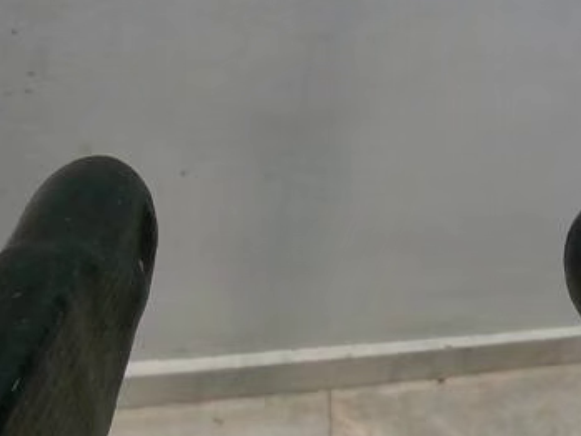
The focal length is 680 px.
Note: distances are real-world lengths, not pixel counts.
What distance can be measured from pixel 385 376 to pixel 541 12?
23.48 inches

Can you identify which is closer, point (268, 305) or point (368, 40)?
point (368, 40)

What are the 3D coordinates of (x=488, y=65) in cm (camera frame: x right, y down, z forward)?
(19.5, -14.9, 64.6)

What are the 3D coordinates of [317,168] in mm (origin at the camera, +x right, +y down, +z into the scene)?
(29, -51, 708)

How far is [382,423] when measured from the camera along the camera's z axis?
0.986 meters

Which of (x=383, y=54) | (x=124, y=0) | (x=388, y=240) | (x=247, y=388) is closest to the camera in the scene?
(x=124, y=0)

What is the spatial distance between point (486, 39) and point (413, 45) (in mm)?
73

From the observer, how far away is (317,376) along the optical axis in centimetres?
98.2

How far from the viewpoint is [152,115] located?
2.052ft

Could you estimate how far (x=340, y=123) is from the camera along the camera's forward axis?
668 mm

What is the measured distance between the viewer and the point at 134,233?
91mm

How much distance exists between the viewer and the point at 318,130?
67.1 cm

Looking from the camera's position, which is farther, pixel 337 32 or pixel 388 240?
pixel 388 240

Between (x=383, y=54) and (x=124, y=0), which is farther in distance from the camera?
(x=383, y=54)

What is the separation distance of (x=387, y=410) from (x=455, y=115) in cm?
50.0

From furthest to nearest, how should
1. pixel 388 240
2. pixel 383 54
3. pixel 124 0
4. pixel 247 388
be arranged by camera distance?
pixel 247 388 → pixel 388 240 → pixel 383 54 → pixel 124 0

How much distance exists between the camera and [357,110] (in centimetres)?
66.0

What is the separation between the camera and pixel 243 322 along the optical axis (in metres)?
0.882

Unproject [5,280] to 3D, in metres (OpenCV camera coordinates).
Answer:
(-0.029, 0.006, 0.070)

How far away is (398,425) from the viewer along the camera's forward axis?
986mm

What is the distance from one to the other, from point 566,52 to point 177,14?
0.382 meters

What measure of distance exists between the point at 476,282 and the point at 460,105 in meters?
0.317

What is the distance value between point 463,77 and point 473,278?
341 millimetres
